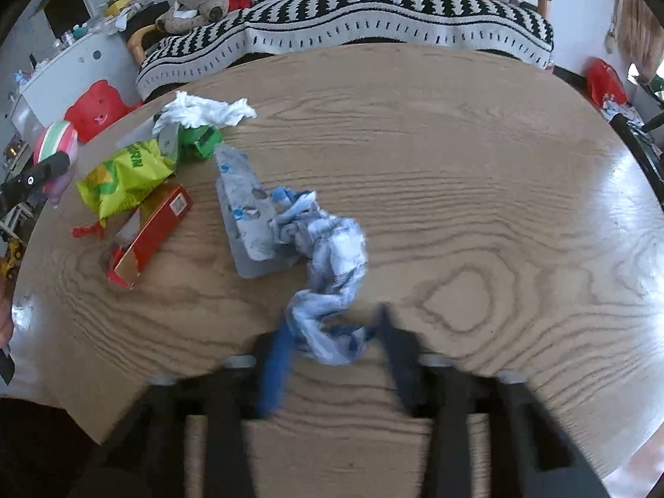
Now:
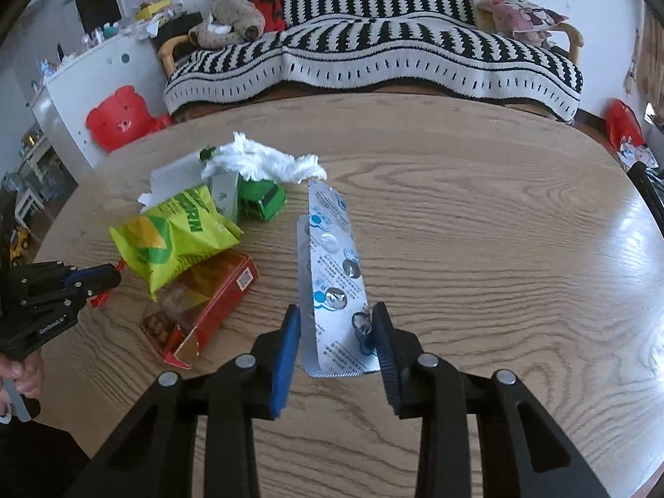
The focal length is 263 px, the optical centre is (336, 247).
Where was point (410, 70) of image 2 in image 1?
[371, 31]
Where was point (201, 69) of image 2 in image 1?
[169, 54]
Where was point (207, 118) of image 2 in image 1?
[169, 93]
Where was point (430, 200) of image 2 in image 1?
[352, 121]
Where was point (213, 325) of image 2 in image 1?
[152, 247]
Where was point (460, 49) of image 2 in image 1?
[420, 7]
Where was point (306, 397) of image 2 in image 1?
[221, 299]
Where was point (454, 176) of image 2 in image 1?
[381, 100]
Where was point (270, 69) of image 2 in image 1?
[235, 45]
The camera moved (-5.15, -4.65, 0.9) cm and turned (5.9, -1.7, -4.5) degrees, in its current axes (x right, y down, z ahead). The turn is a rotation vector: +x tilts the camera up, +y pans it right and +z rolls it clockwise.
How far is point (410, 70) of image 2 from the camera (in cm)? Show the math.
Same point in image 1: (371, 31)
Lens distortion: too large to triangulate
Depth ≈ 64.6 cm
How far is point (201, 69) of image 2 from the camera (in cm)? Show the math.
Same point in image 1: (169, 54)
Lens distortion: too large to triangulate
Depth ≈ 73.9 cm
